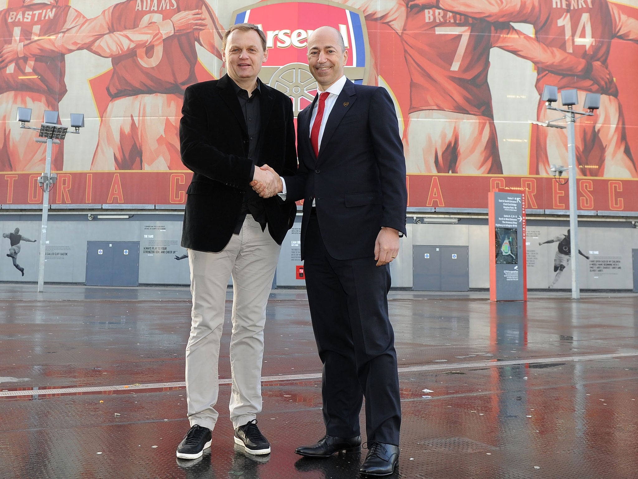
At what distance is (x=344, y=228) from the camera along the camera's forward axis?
2.44 metres

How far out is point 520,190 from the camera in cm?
2342

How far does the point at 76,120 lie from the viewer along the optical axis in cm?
1792

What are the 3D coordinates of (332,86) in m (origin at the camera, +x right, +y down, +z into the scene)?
(0.07, -0.72, 2.58)

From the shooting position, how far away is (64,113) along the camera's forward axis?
2431 cm

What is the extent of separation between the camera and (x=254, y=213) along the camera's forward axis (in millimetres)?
2570

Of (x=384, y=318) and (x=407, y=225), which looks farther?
(x=407, y=225)

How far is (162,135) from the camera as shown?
2336 centimetres

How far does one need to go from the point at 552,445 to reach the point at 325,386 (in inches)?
42.2

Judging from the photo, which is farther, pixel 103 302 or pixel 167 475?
pixel 103 302

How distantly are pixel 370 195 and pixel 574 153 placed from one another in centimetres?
1737

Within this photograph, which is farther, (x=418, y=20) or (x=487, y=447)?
(x=418, y=20)

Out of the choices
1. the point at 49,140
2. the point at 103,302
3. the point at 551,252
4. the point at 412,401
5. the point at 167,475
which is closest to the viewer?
the point at 167,475

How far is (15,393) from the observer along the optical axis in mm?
3502

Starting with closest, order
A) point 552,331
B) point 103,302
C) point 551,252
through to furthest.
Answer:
point 552,331, point 103,302, point 551,252

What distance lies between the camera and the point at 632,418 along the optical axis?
304cm

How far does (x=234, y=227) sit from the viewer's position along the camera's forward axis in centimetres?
251

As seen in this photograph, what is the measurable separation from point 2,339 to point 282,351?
319cm

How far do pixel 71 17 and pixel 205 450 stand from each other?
27205 millimetres

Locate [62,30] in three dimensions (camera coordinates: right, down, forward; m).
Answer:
(-11.60, -9.46, 24.81)

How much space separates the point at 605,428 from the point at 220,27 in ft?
80.4

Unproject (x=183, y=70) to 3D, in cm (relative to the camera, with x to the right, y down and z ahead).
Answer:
(-590, -732, 2381)

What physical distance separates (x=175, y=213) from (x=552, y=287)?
16284 mm
